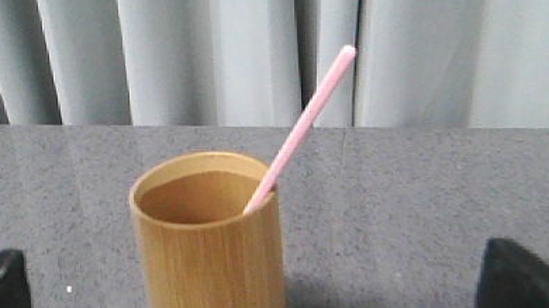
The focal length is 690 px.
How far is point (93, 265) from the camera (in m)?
0.536
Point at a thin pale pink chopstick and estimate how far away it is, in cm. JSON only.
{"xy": [348, 52], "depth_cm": 33.2}
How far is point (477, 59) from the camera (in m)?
0.701
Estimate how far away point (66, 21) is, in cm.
72.4
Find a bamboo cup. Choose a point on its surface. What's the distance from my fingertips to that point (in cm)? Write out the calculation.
Where the fingertips would meet: pixel (269, 295), depth: about 11.7 cm
Bamboo cup: pixel (214, 269), depth: about 35.6 cm
Ahead = object depth - fingertip depth = 35.6 - 11.7 = 23.9 cm
Right of the fingertips: about -2.2 cm
Down from the fingertips: about 5.2 cm
Distance = sqrt(ahead^2 + right^2 + down^2) = sqrt(23.9^2 + (-2.2)^2 + 5.2^2) = 24.6 cm
